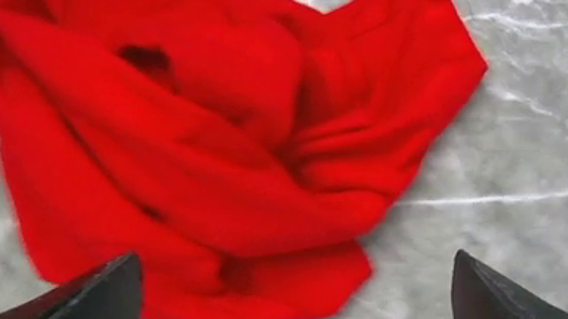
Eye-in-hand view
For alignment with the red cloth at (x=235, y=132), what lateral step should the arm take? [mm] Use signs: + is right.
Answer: -31
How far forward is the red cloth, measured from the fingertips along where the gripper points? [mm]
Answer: 108
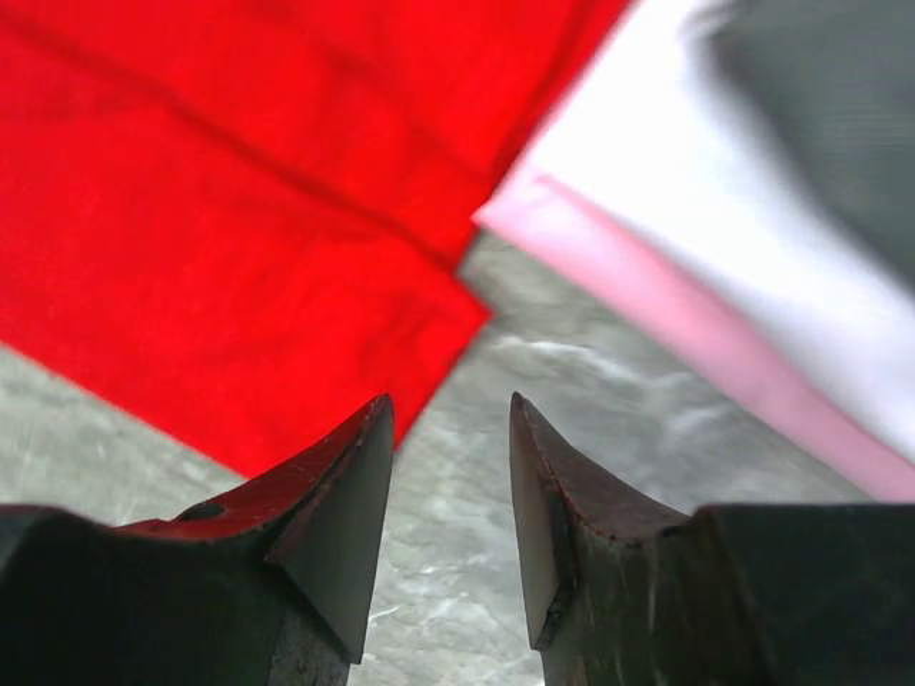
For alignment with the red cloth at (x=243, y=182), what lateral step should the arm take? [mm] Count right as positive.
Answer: -62
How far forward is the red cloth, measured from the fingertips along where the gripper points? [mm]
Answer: 61
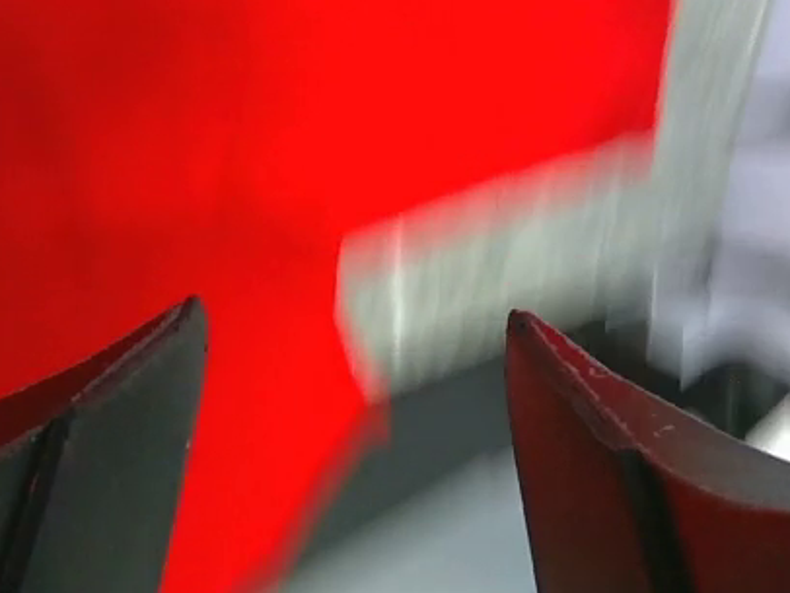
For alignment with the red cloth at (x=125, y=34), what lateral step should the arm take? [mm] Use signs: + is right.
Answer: -77
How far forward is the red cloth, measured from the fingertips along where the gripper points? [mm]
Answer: 118
